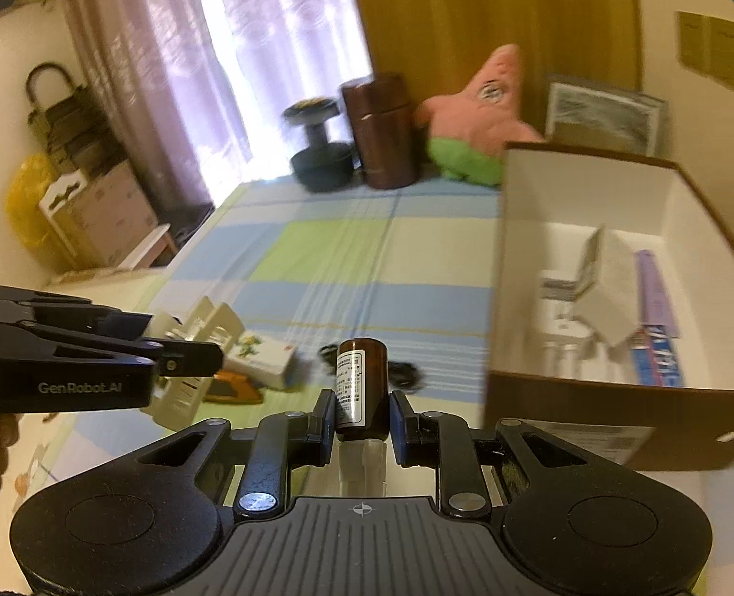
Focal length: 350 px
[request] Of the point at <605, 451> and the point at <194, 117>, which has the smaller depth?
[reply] the point at <605, 451>
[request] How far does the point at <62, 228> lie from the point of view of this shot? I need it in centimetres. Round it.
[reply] about 123 cm
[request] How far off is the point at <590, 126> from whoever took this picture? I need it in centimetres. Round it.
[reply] about 45 cm
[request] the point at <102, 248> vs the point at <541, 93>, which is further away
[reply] the point at <102, 248>
